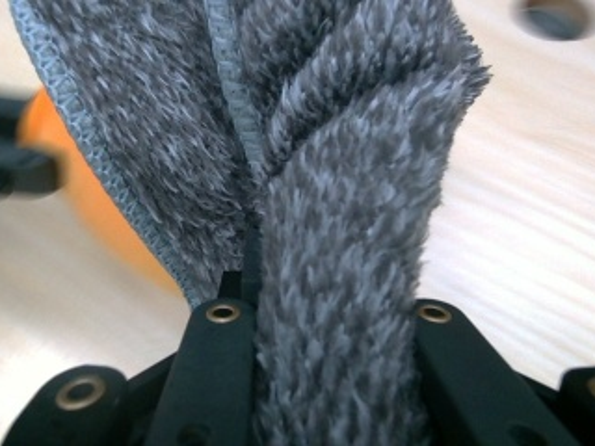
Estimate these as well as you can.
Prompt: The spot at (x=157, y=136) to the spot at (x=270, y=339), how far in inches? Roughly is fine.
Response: 2

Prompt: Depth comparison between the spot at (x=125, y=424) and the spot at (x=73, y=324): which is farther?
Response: spot at (x=73, y=324)

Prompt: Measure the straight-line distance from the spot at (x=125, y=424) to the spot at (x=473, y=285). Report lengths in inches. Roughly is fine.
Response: 7

